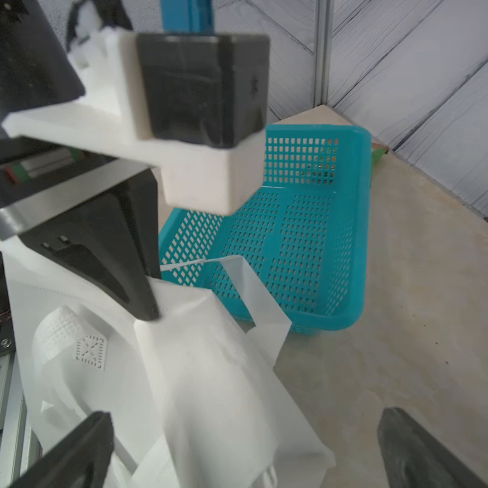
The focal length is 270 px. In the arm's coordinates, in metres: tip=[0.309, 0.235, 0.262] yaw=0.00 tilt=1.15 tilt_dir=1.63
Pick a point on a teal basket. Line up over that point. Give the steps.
Teal basket: pixel (298, 231)
Where the gripper would land: (272, 472)
Error right in the image: about 0.063 m
Error up in the image: about 0.310 m
Image right, in the arm's axes = (cos(yaw), sin(yaw)) = (cos(0.00), sin(0.00)) = (1.000, 0.000)
Image up, in the arm's axes = (-sin(yaw), cos(yaw)) = (0.000, 1.000)
Move = error right * image right + error up * image up = 0.063 * (1.000, 0.000) + 0.310 * (0.000, 1.000) = (0.063, 0.310) m
New position = tip + move = (0.309, 0.235) + (0.063, 0.310) = (0.372, 0.545) m
Length of the move = sqrt(0.063^2 + 0.310^2) = 0.316 m
Lined up before moving (within 0.02 m)? 0.316 >= 0.02, so no
